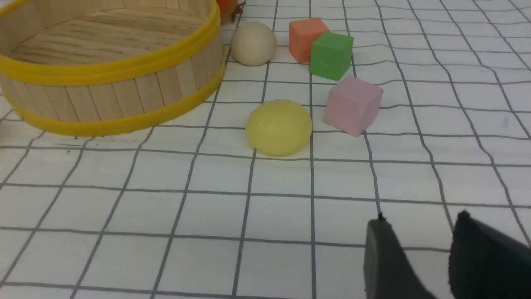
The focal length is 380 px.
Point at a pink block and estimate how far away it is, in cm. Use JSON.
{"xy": [354, 96], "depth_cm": 31.7}
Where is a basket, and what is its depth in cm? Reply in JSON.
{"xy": [113, 64], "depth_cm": 29.8}
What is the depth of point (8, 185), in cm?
30.2
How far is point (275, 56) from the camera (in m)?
0.44
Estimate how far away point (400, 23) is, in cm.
49.5
